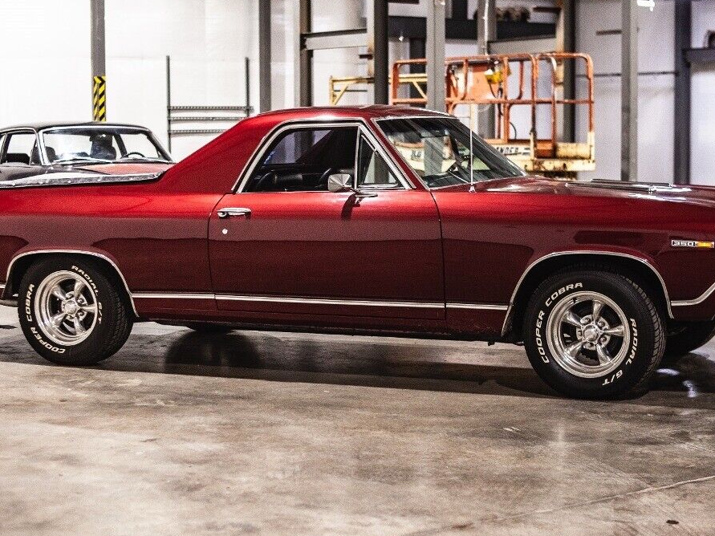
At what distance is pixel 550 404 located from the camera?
6.87 meters

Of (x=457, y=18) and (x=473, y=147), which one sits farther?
(x=457, y=18)

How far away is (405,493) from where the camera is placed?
514 cm

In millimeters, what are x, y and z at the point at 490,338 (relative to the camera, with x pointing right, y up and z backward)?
(750, -395, -7121)

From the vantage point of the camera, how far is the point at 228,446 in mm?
5976

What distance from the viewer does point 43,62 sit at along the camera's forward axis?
2206 centimetres

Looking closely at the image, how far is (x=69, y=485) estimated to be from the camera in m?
5.30

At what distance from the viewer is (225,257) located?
24.7ft

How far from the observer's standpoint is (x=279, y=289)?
7429mm

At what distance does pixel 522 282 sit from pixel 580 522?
238 cm

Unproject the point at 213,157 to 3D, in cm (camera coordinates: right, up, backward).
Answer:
(-88, 67, -768)

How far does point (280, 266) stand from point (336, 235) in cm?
41

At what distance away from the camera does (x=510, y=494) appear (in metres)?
5.12

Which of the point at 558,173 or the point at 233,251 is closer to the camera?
the point at 233,251

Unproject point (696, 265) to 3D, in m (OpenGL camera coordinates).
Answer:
(1.77, 0.01, -6.60)

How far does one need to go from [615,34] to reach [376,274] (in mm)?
25899

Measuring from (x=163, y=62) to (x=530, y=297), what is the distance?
17303 millimetres

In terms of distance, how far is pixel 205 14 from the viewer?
2370 cm

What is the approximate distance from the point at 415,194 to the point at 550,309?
0.99m

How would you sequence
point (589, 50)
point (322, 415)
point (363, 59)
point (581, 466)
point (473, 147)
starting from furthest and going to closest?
point (589, 50) > point (363, 59) > point (473, 147) > point (322, 415) > point (581, 466)

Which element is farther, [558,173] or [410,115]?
[558,173]

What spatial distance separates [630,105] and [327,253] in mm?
9196

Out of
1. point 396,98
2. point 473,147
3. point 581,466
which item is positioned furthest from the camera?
point 396,98
